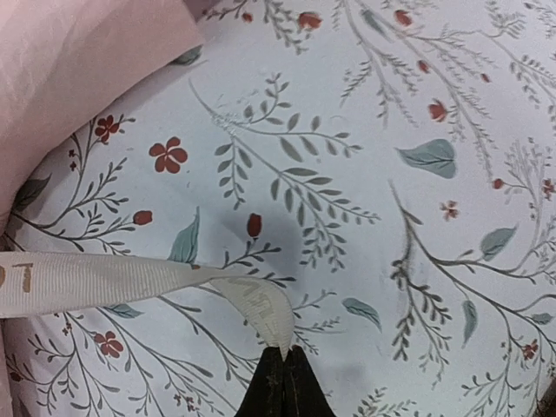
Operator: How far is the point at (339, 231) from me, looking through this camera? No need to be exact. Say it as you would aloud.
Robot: Twelve centimetres.
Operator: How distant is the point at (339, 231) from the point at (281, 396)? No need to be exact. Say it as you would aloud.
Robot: Seven centimetres.
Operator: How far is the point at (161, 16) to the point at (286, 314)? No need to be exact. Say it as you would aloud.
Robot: Twelve centimetres.
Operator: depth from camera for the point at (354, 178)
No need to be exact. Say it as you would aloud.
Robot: Twelve centimetres.
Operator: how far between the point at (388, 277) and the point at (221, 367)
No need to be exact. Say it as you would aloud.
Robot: Nine centimetres.
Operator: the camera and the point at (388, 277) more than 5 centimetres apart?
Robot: Yes.
